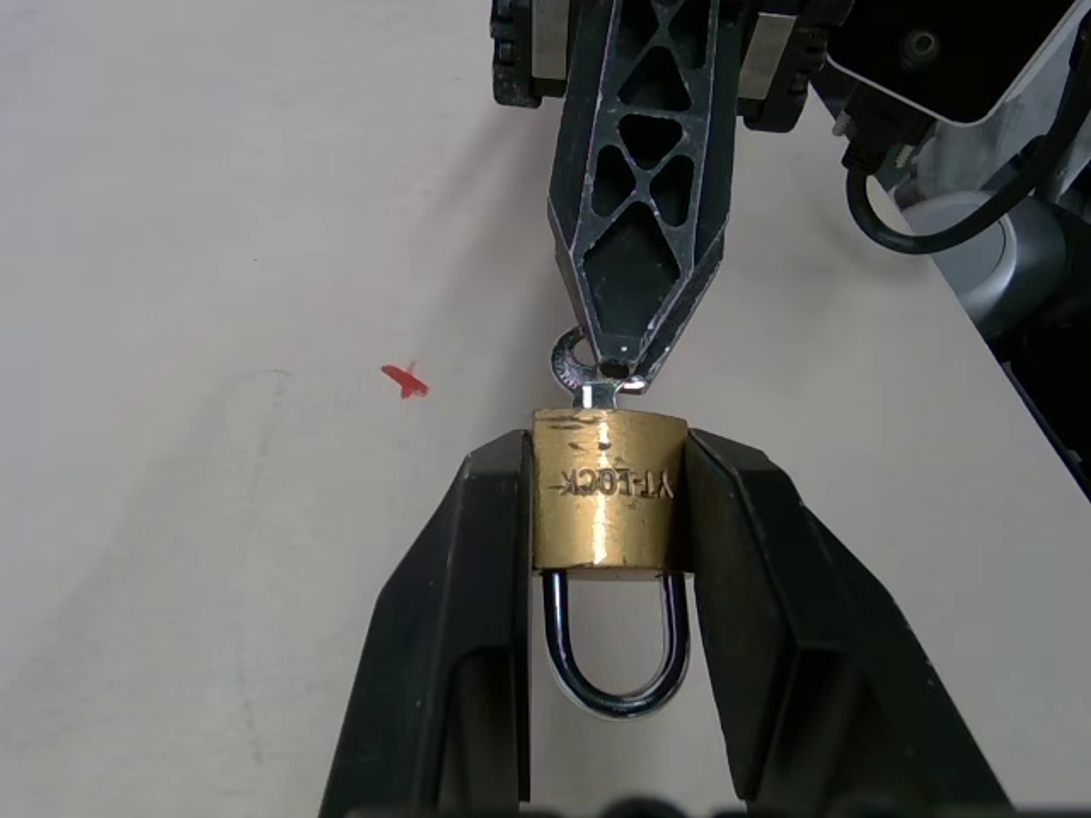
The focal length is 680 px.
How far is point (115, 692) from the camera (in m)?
0.15
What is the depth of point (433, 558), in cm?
7.0
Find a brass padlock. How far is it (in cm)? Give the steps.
Pixel: (607, 464)
Edges: (609, 409), (612, 576)
Span in the image = sqrt((612 - 609)^2 + (576 - 409)^2) = 167 px
True span: about 2.2 cm
Distance from the camera = focal length * true span / span in the image = 680 * 2.2 / 167 = 9.0 cm
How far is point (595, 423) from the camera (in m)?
0.09
